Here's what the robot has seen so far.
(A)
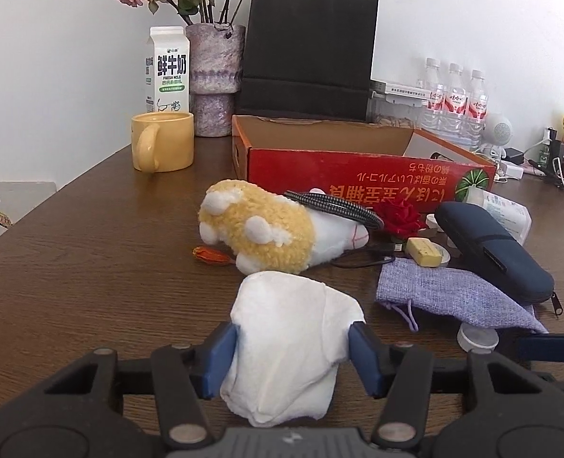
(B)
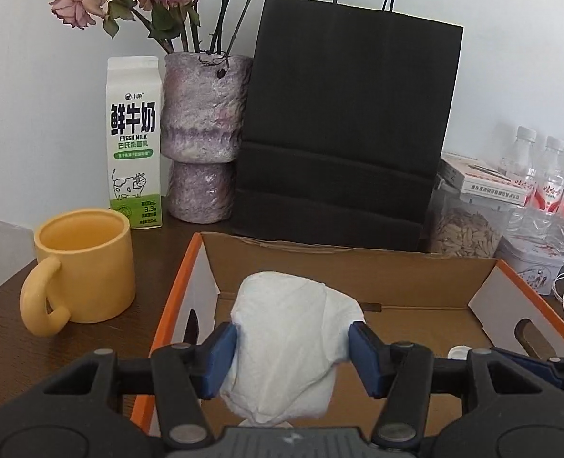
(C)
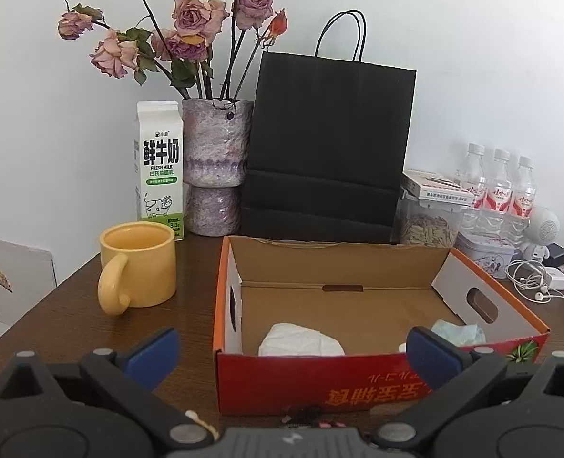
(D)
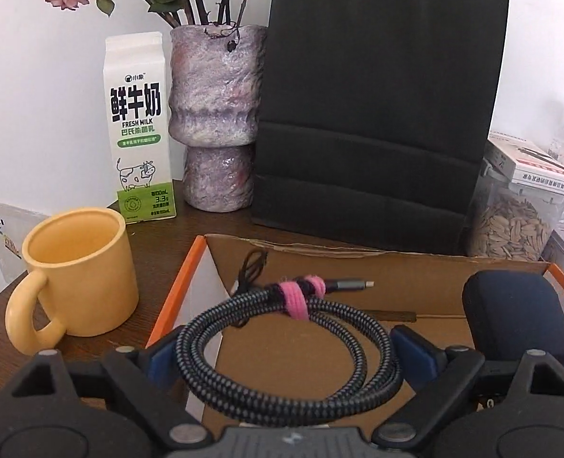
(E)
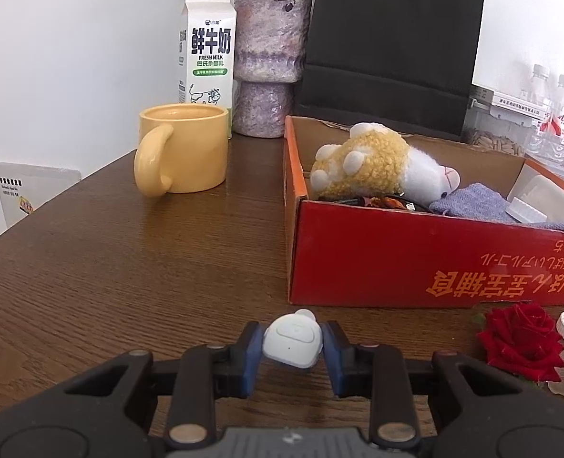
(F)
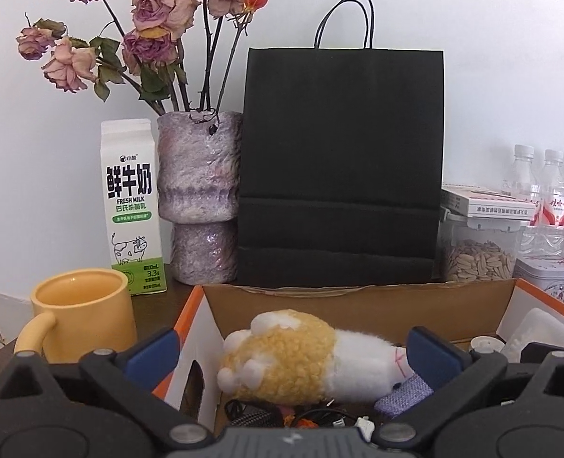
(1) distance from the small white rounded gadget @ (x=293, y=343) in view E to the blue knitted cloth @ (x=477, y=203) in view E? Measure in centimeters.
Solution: Around 24.0 cm.
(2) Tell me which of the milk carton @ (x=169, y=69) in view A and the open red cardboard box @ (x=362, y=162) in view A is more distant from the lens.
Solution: the milk carton
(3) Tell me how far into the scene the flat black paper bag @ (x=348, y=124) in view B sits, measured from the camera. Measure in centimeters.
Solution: Around 42.2 cm.
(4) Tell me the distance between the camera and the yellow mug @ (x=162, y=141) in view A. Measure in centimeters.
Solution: The yellow mug @ (x=162, y=141) in view A sits about 46.8 cm away.
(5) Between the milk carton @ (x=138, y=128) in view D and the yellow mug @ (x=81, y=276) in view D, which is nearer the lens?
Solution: The yellow mug, it seems.
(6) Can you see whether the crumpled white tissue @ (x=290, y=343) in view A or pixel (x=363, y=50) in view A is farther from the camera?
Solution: Pixel (x=363, y=50) in view A sits farther back.
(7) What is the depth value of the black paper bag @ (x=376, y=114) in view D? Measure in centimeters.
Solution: Depth: 35.6 cm.
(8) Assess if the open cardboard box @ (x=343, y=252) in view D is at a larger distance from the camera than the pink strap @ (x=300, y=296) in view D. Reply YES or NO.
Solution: YES
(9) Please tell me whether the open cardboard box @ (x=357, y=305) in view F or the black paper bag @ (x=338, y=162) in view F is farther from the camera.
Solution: The black paper bag is the more distant one.
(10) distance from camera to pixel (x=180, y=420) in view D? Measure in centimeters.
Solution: 6.2 cm or so.
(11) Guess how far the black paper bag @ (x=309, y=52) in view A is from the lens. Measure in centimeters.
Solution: About 64.1 cm from the camera.
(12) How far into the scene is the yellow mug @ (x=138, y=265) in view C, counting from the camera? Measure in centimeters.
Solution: Somewhere near 37.4 cm.
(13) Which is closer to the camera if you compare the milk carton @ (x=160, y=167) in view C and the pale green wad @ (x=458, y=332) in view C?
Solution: the pale green wad
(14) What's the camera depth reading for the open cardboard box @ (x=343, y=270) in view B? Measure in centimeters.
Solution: 34.3 cm, roughly.
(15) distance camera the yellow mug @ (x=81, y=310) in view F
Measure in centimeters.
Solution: 24.1 cm, roughly.
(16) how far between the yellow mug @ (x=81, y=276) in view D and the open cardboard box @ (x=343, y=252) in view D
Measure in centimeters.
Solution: About 20.3 cm apart.
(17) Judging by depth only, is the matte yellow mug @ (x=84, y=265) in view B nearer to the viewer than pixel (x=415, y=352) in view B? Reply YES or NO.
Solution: NO
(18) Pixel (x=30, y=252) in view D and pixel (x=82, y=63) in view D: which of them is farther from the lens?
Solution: I'd go with pixel (x=82, y=63) in view D.
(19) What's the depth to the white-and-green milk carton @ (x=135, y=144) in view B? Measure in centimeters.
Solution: Roughly 41.9 cm from the viewpoint.
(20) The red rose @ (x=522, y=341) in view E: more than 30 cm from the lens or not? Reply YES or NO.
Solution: NO
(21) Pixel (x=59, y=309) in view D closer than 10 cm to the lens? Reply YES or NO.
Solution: NO
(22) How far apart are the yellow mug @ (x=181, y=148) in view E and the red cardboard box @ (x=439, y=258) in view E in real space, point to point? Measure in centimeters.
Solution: approx 24.6 cm
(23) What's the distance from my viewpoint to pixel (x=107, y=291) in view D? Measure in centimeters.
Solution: 25.5 cm from the camera.
